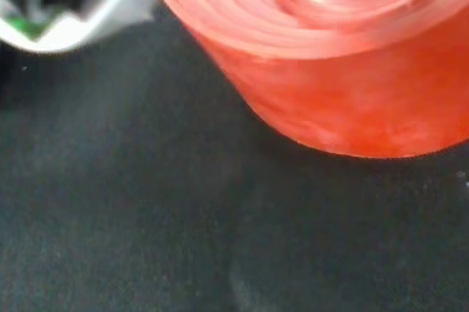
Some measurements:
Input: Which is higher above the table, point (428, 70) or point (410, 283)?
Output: point (428, 70)
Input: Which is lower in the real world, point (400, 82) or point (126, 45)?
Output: point (126, 45)
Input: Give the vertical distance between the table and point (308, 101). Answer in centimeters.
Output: ~2.8 centimetres
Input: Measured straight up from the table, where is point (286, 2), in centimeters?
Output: ~3.3 centimetres
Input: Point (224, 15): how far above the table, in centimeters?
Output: ~4.1 centimetres
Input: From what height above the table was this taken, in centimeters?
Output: ~16.1 centimetres
